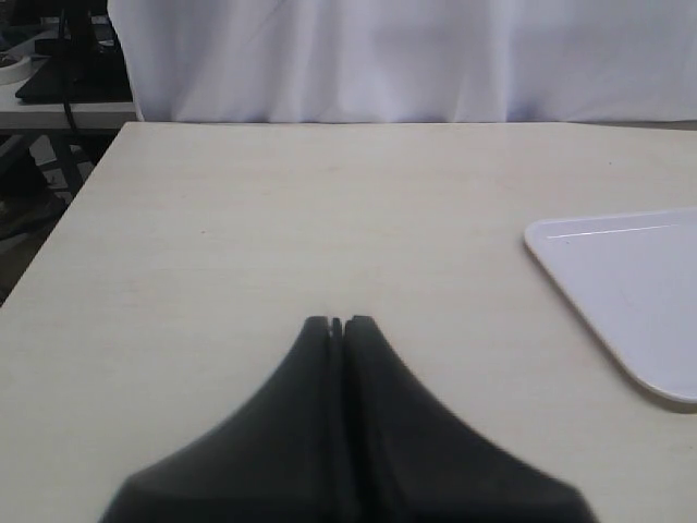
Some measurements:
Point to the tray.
(626, 295)
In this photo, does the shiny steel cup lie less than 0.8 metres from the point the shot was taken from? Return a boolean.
Not in view.
